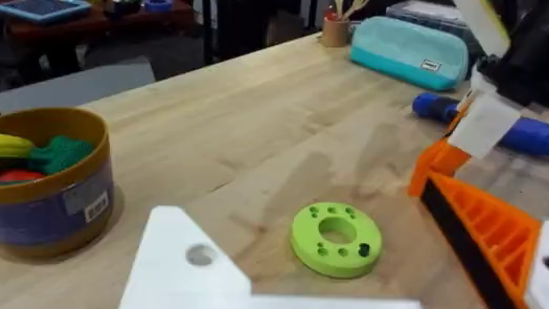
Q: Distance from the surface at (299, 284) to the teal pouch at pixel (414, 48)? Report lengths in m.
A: About 0.538 m, straight-line.
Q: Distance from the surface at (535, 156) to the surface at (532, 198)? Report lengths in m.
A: About 0.108 m, straight-line.
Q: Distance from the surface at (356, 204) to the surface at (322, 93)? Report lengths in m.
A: About 0.288 m, straight-line.
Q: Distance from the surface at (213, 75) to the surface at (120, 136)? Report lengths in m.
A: About 0.249 m, straight-line.
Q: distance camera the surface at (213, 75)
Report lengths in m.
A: The camera is 0.716 m from the surface at (213, 75).
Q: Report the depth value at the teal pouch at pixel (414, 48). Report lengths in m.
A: It's 0.719 m away.
